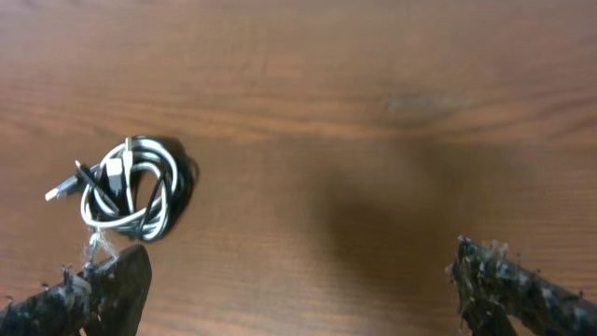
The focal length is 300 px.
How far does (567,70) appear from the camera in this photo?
0.281 m

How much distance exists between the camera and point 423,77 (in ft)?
0.986

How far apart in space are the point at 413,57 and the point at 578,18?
0.170 metres

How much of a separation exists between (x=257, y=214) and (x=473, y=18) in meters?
0.311

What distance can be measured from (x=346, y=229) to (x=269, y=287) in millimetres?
75

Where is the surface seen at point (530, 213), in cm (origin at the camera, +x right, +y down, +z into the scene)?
(17.9, 3.6, 22.9)

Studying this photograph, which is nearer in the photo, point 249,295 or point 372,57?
point 249,295

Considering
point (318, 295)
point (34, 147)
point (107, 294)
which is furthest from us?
point (34, 147)

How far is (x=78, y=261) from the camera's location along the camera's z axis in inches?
10.32

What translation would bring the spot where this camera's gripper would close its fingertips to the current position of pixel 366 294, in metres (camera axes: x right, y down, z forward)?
(0.051, 0.058, 0.125)

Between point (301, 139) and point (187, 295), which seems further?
point (301, 139)

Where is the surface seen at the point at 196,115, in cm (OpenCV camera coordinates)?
(-10.5, -5.4, 31.8)

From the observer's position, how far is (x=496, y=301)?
75mm

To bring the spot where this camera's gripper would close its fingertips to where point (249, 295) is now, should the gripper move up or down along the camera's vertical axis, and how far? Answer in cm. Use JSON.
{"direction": "down", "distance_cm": 6.3}

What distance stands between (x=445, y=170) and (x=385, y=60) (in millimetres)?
135

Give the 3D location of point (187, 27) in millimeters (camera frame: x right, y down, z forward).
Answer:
(-140, -179, 387)

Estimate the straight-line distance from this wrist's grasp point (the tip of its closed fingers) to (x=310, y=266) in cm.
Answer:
14.6

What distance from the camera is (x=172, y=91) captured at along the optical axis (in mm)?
339

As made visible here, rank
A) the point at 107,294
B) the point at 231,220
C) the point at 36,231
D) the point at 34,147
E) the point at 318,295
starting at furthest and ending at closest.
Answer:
the point at 34,147 → the point at 36,231 → the point at 231,220 → the point at 318,295 → the point at 107,294

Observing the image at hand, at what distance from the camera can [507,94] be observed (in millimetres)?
278

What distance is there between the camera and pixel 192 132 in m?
0.309

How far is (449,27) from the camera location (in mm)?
326

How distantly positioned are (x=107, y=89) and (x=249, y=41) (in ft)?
0.582

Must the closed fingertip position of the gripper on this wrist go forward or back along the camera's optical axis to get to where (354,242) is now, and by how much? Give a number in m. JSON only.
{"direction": "forward", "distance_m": 0.143}

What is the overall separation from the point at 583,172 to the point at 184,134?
351 millimetres

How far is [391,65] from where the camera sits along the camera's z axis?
0.312m

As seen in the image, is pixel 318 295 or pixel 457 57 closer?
pixel 318 295
